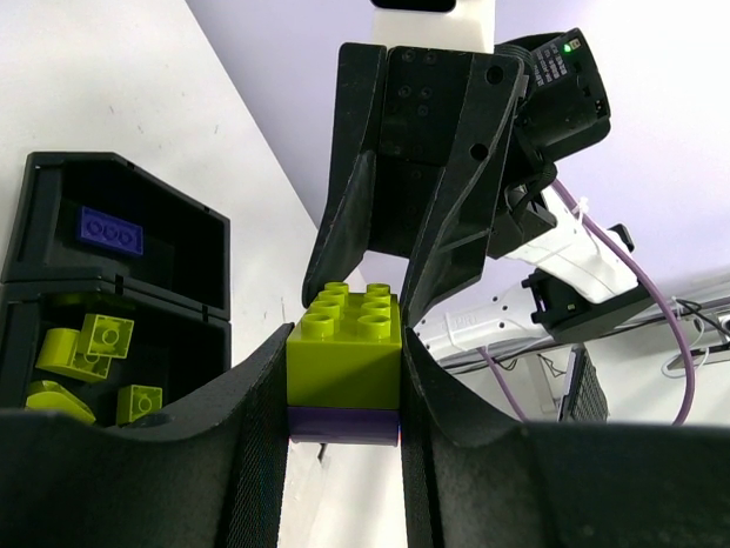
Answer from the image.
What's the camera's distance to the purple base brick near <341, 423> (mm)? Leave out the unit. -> 123
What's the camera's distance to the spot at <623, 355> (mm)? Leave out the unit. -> 1044
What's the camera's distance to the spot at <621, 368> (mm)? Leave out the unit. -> 1067
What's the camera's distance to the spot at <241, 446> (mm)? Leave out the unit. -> 76
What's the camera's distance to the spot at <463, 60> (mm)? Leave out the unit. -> 198
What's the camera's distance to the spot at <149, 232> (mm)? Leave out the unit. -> 491
